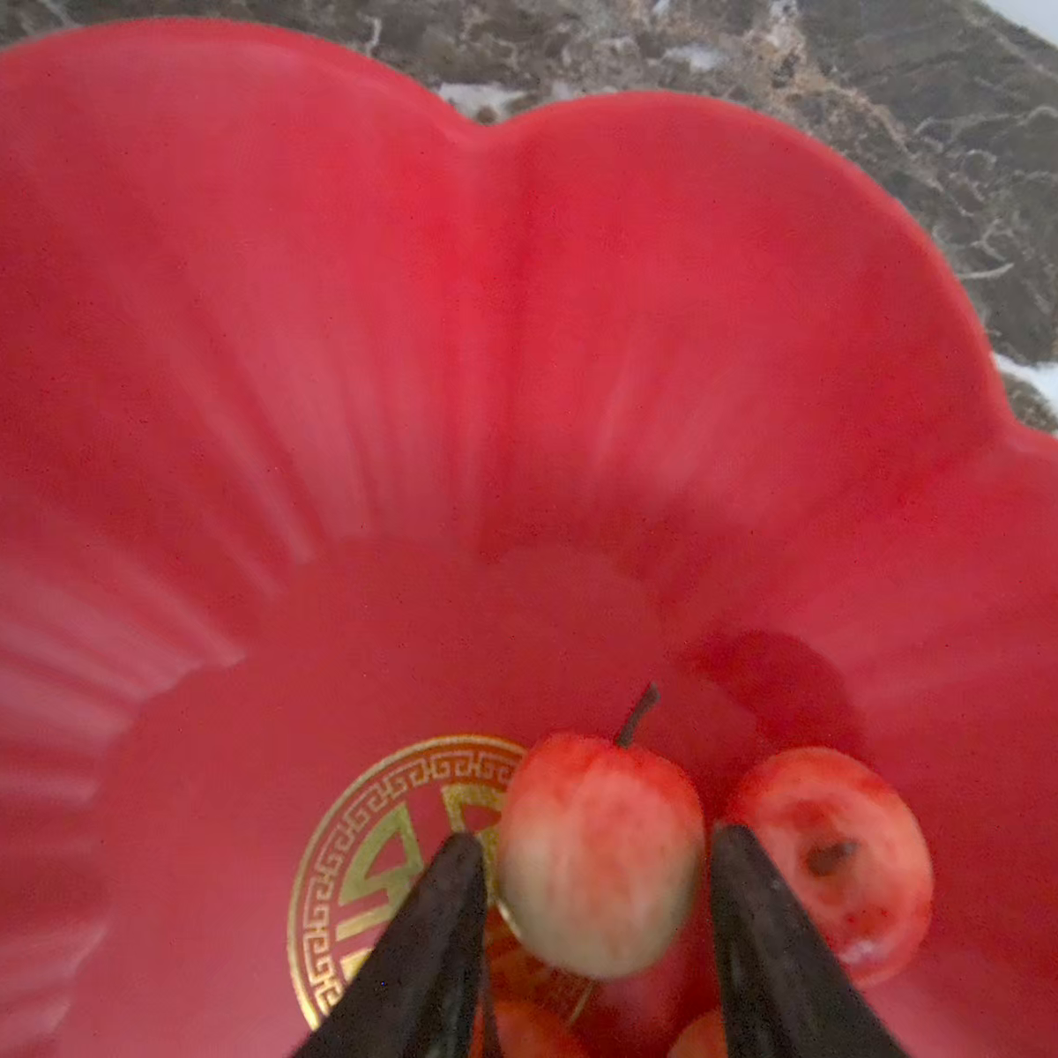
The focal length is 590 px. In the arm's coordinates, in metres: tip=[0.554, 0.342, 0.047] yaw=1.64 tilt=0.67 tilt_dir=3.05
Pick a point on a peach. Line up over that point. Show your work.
Peach: at (590, 884)
Spot straight below the gripper: (600, 864)
Offset right in the image ~ -0.003 m
Offset up in the image ~ 0.000 m
Image right, in the arm's axes = (cos(yaw), sin(yaw)) = (cos(1.64), sin(1.64)) = (-0.069, 0.998)
Image up, in the arm's axes = (-sin(yaw), cos(yaw)) = (-0.998, -0.069)
Move = offset right * image right + offset up * image up = -0.003 * (-0.069, 0.998) + 0.000 * (-0.998, -0.069) = (0.000, -0.003) m
Target = tip + move = (0.554, 0.342) + (0.000, -0.003) = (0.554, 0.339) m
Distance to move = sqrt(0.000**2 + (-0.003)**2) = 0.003 m
Lined up before the move (within 0.02 m)? 0.003 < 0.02, so yes
